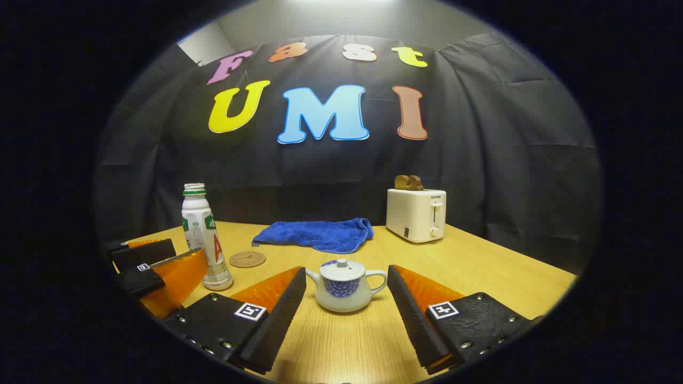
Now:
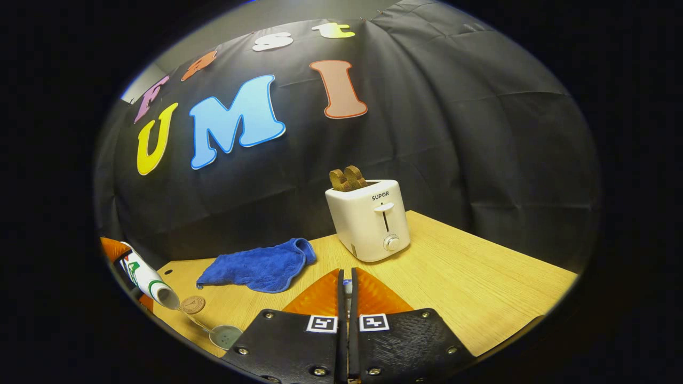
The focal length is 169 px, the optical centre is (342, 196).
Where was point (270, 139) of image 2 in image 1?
[355, 139]
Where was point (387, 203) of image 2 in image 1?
[439, 203]
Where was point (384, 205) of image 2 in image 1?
[437, 203]
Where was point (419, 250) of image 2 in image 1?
[448, 243]
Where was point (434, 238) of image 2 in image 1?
[458, 237]
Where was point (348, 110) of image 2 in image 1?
[414, 133]
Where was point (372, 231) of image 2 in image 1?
[425, 219]
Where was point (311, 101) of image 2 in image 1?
[388, 118]
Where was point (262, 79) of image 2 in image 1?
[355, 88]
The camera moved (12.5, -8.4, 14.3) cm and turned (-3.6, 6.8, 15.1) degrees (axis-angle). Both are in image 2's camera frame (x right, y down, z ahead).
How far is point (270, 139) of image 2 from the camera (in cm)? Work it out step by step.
Match in image 1: (355, 139)
Lens distortion: too large to triangulate
Estimated depth ≈ 46.7 cm
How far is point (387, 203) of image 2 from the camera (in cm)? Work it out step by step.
Match in image 1: (439, 203)
Lens distortion: too large to triangulate
Estimated depth ≈ 29.6 cm
